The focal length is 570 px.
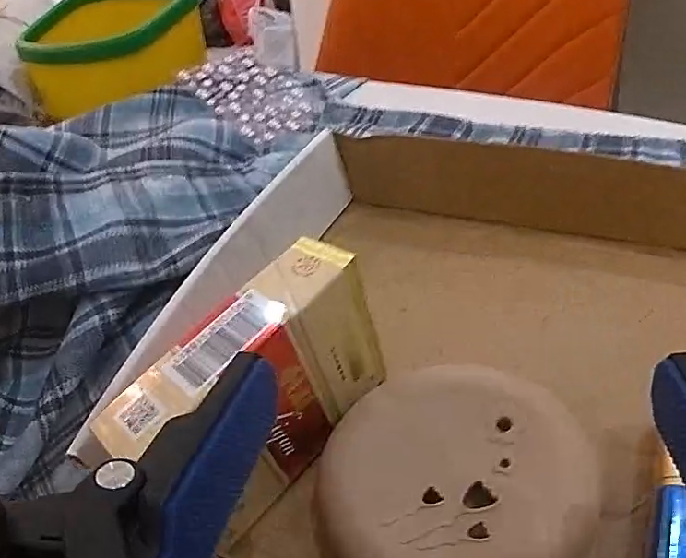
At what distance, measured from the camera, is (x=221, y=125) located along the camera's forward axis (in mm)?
316

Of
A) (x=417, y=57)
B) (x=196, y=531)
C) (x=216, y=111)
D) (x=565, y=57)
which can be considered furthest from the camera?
(x=417, y=57)

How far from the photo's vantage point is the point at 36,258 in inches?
8.76

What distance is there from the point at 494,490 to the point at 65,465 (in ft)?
0.512

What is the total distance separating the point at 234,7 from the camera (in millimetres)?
2493

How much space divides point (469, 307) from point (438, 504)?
0.089 metres

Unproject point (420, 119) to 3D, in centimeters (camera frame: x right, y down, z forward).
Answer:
(4.4, -9.3, 31.9)

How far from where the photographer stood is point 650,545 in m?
0.127

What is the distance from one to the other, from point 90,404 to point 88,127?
177mm

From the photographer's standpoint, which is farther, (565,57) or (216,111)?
(565,57)

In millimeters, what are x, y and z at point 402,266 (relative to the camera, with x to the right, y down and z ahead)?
(25, -5, 237)

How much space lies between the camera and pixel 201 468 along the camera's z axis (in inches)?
3.34

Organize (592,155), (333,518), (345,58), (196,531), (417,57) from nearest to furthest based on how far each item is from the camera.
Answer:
(196,531) → (333,518) → (592,155) → (417,57) → (345,58)

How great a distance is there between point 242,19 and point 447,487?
107.00 inches

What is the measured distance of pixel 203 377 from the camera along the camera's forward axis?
139mm

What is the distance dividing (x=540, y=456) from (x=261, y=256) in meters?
0.128

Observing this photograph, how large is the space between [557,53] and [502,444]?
0.395 m

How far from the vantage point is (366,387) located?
187 millimetres

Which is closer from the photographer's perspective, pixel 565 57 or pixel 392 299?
pixel 392 299

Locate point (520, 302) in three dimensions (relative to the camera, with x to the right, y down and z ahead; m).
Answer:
(0.067, 0.010, 0.210)

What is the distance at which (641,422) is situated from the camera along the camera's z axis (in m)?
0.162

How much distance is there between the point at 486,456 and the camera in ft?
0.498
